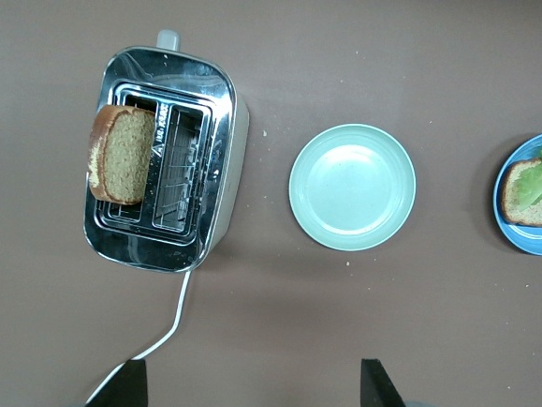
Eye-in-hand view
How far must the arm move sideways so the gripper is aligned with the toaster at (211, 188), in cm?
Answer:
left: 6.6 cm
Please estimate how far the toaster at (211, 188) lies ahead of the gripper tips along its pointing axis. I need it in cm.
Answer:
roughly 25.6 cm
